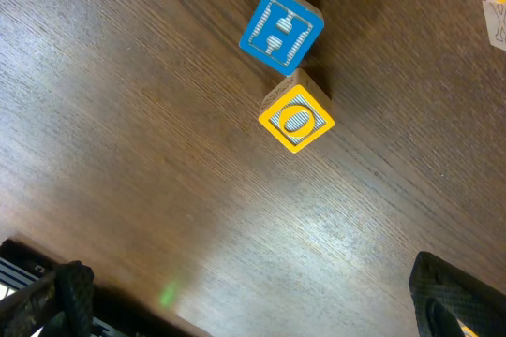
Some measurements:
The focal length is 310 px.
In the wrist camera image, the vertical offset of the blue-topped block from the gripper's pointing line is 7.1cm up.
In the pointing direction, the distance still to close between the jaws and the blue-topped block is 8.1cm.
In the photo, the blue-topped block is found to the right of the gripper.
